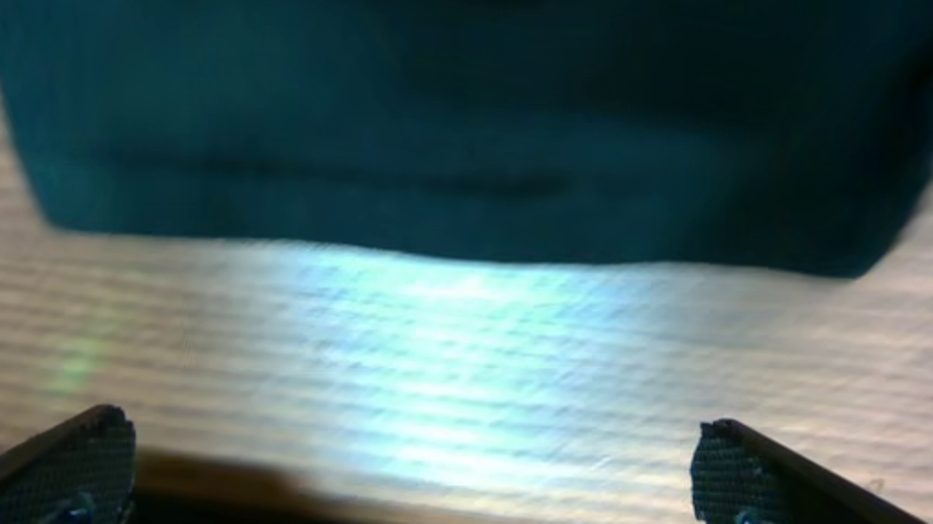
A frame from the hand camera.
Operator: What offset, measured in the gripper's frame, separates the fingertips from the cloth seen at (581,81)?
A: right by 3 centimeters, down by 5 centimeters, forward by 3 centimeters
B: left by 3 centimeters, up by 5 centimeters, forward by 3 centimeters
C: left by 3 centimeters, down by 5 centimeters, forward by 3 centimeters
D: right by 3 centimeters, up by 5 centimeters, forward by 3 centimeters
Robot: D
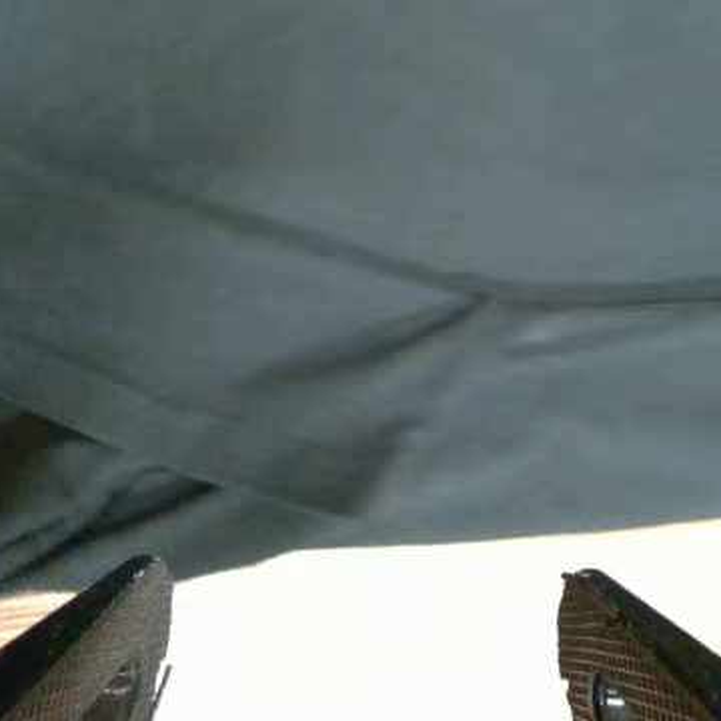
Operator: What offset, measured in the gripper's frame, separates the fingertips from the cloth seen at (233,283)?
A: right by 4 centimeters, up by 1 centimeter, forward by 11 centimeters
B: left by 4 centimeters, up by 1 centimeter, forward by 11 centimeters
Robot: B
